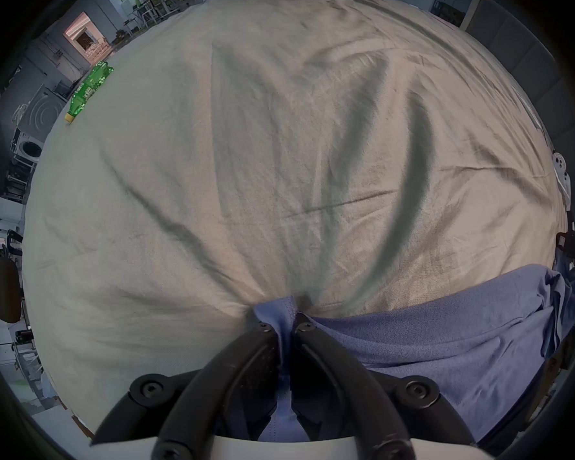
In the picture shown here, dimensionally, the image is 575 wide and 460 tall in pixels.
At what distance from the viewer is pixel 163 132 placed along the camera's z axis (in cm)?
10.6

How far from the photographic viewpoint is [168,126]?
106mm

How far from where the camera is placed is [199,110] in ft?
0.347

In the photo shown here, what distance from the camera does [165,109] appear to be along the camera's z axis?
0.347 feet
